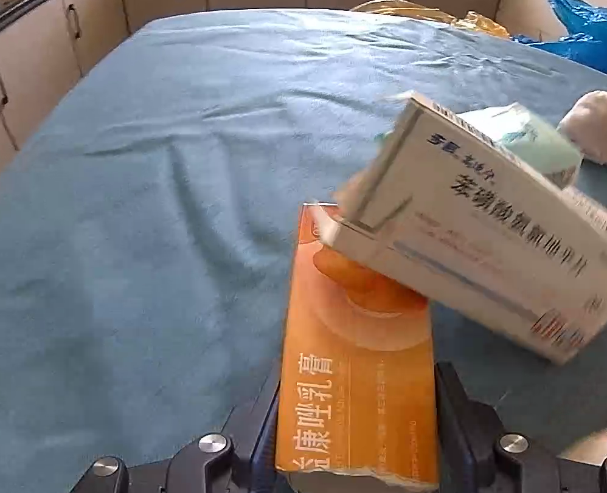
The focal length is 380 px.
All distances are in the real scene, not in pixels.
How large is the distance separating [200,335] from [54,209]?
0.130 metres

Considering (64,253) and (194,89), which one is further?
(194,89)

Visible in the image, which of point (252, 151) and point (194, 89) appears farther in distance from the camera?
point (194, 89)

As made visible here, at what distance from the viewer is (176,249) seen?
0.534 feet

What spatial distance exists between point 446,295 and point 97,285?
14.5 centimetres

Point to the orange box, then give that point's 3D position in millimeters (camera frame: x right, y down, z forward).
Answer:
(357, 375), at (14, 34, 94)

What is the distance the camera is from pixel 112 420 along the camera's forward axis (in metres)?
0.115

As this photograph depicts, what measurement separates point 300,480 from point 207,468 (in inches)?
1.01

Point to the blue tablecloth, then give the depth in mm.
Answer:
(123, 236), 169 mm

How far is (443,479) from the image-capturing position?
0.327 ft

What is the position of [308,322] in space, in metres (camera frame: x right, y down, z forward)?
(0.001, 0.022, 0.107)

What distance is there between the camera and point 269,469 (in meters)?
0.077

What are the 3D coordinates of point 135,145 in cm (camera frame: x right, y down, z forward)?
(-10.8, -6.4, 21.4)

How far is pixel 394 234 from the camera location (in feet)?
0.329

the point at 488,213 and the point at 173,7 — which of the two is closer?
the point at 488,213

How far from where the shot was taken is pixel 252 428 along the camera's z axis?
8.4 centimetres

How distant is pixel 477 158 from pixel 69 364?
16.4 cm

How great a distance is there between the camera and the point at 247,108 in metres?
0.234

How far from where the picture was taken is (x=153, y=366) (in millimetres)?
129
